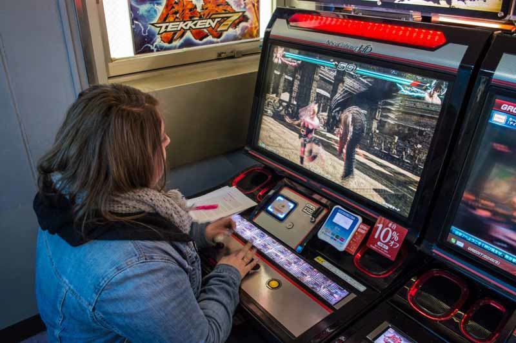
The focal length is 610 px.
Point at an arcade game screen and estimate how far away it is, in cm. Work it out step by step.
Pixel: (351, 122)
Edges: (264, 84), (426, 155)
Span in the image = √((426 - 264)² + (155 - 84)²) = 177 px
Physical span ≈ 60.1 cm
Depth = focal length · physical span / span in the image = 610 · 60.1 / 177 = 207.1 cm
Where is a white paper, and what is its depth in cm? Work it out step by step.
Pixel: (224, 202)
Edges: (189, 211), (249, 198)
Span in the image = √((249 - 189)² + (211 - 198)²) = 61 px
Physical span ≈ 23.7 cm
Depth = focal length · physical span / span in the image = 610 · 23.7 / 61 = 237.0 cm
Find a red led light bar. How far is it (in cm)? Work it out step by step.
Pixel: (371, 29)
Edges: (288, 19), (446, 40)
Span in the image = √((446 - 288)² + (40 - 19)²) = 159 px
Physical span ≈ 51.7 cm
Depth = focal length · physical span / span in the image = 610 · 51.7 / 159 = 198.3 cm
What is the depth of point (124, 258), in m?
1.58
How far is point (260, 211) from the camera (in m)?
2.27
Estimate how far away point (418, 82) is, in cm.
185.8
